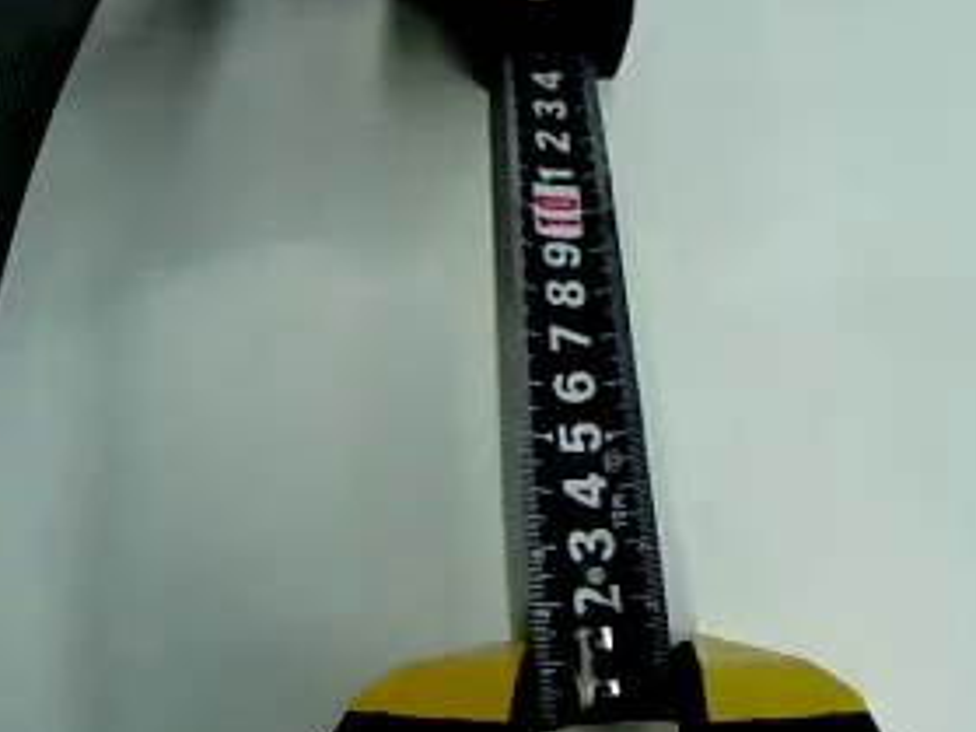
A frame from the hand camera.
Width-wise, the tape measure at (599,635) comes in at 23 millimeters.
